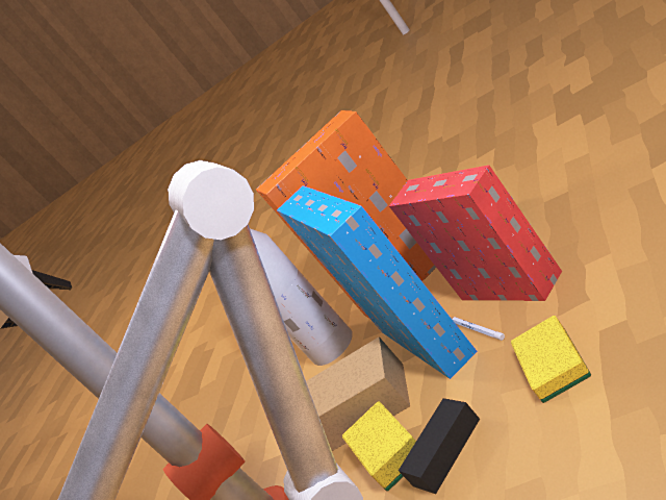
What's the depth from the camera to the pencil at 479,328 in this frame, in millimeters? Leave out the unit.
1071

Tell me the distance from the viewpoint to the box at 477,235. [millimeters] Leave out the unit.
1016

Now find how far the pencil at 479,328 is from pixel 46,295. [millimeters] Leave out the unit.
582

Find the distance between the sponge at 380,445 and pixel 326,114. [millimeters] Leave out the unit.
1615

